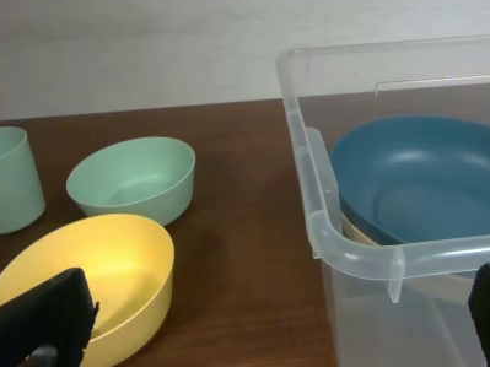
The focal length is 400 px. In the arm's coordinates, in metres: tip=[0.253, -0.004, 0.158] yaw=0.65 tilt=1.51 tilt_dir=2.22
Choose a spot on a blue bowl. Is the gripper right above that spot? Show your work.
Blue bowl: at (445, 178)
Going straight down, the gripper lands: below the picture
Gap right in the picture ≈ 0.144 m
Gap up in the picture ≈ 0.249 m
Picture right, in the arm's axes = (cos(yaw), sin(yaw)) = (cos(0.65), sin(0.65)) = (0.796, 0.605)
Picture up, in the arm's axes = (-sin(yaw), cos(yaw)) = (-0.605, 0.796)
Move = gap right · picture right + gap up · picture up = 0.144 · (0.796, 0.605) + 0.249 · (-0.605, 0.796) = (-0.036, 0.285) m
Target = tip + move = (0.253, -0.004) + (-0.036, 0.285) = (0.217, 0.281) m
Distance to move = √((-0.036)² + 0.285²) = 0.287 m
Lined up (within 0.02 m)? 0.287 ≥ 0.02, so no
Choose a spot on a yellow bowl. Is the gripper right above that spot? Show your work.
Yellow bowl: at (117, 244)
Going straight down, the gripper lands: below the picture
Gap right in the picture ≈ -0.142 m
Gap up in the picture ≈ 0.171 m
Picture right, in the arm's axes = (cos(yaw), sin(yaw)) = (cos(0.65), sin(0.65)) = (0.796, 0.605)
Picture up, in the arm's axes = (-sin(yaw), cos(yaw)) = (-0.605, 0.796)
Move = gap right · picture right + gap up · picture up = -0.142 · (0.796, 0.605) + 0.171 · (-0.605, 0.796) = (-0.216, 0.050) m
Target = tip + move = (0.253, -0.004) + (-0.216, 0.050) = (0.037, 0.046) m
Distance to move = √((-0.216)² + 0.050²) = 0.222 m
Lined up (within 0.02 m)? 0.222 ≥ 0.02, so no
